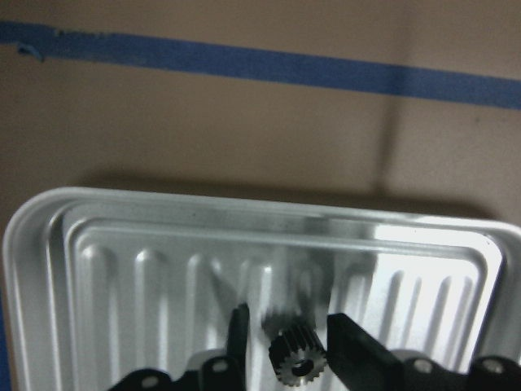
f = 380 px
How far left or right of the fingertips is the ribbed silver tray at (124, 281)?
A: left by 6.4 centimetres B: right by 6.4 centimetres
A
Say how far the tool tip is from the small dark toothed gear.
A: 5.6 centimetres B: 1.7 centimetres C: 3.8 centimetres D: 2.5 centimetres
C
